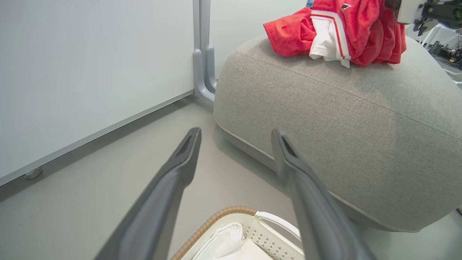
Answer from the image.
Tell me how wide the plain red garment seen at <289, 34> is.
8.6 cm
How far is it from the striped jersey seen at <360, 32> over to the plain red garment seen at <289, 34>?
11.6 cm
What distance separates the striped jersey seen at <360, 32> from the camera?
28.5 cm
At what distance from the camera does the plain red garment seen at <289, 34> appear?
33.0 cm
